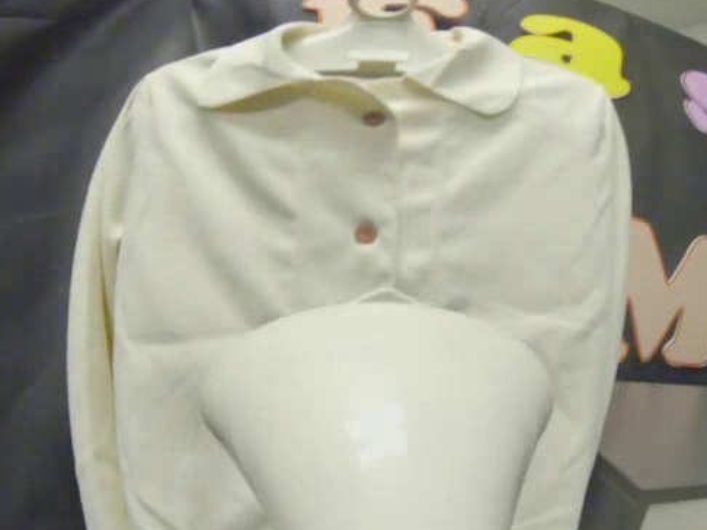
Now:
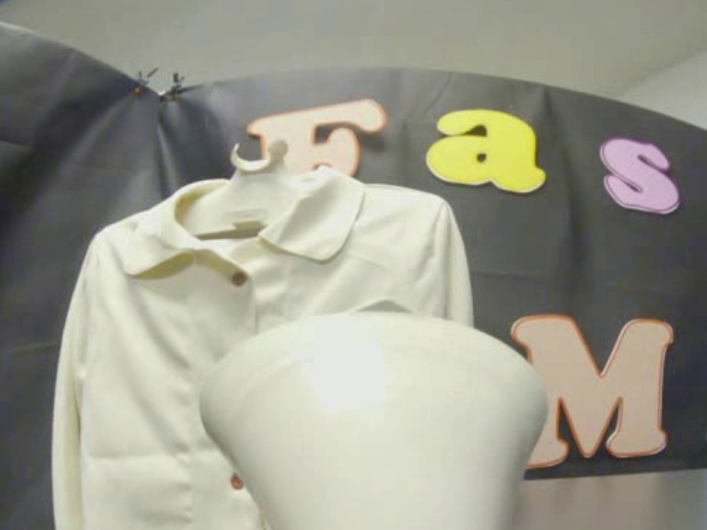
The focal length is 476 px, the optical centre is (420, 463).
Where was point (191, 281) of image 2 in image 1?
[302, 116]
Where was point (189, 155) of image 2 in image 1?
[225, 29]
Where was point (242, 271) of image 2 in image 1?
[382, 109]
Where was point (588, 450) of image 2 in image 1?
[645, 354]
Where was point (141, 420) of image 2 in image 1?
[216, 288]
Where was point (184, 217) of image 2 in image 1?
[289, 50]
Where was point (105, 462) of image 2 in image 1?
[156, 349]
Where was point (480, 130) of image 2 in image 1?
[566, 35]
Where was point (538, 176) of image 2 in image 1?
[624, 86]
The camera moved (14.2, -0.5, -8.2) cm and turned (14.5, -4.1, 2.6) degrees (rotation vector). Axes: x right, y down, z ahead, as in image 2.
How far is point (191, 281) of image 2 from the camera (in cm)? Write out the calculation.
In image 1: (302, 116)
Lens distortion: too large to triangulate
Depth ≈ 37.5 cm
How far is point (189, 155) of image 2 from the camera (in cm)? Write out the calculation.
In image 1: (225, 29)
Lens distortion: too large to triangulate
Depth ≈ 68.3 cm
